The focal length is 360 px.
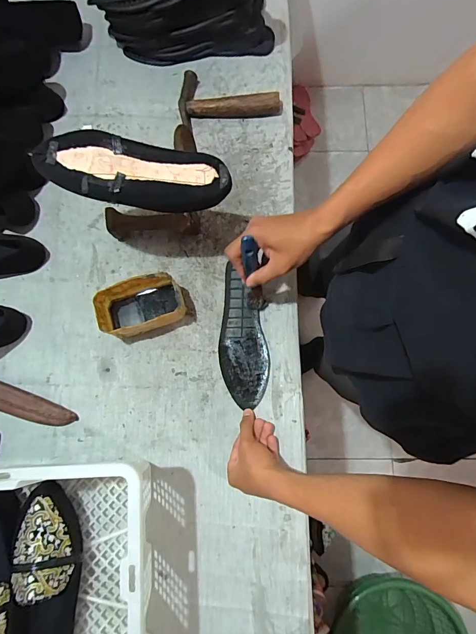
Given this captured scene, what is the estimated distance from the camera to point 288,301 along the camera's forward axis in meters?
0.58

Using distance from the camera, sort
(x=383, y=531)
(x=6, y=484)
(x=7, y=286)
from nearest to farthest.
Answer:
1. (x=383, y=531)
2. (x=6, y=484)
3. (x=7, y=286)

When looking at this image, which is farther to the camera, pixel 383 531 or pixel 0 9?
pixel 0 9

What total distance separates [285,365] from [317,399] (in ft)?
2.53

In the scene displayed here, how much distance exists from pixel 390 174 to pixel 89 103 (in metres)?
0.57

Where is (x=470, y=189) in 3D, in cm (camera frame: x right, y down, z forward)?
(19.3, -10.6, 29.8)

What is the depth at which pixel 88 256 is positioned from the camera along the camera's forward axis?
23.95 inches

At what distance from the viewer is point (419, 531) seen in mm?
284

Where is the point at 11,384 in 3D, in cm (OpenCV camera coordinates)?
(-36.1, 10.8, 56.5)

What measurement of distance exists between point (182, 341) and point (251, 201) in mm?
271

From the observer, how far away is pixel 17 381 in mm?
565

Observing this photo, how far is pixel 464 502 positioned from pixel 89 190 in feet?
1.59

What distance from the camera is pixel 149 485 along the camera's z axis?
1.702 ft

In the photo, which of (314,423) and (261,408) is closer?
(261,408)

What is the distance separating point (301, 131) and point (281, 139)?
926 mm

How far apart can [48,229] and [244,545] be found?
1.963ft

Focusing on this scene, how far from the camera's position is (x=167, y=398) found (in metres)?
0.56

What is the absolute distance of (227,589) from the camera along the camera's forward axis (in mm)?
503

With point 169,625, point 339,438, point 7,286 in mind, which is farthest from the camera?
point 339,438

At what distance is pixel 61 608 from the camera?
0.48 m

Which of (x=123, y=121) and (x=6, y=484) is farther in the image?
(x=123, y=121)

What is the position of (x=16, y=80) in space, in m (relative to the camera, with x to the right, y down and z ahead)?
(-0.367, -0.392, 0.588)

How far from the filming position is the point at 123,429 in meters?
0.55
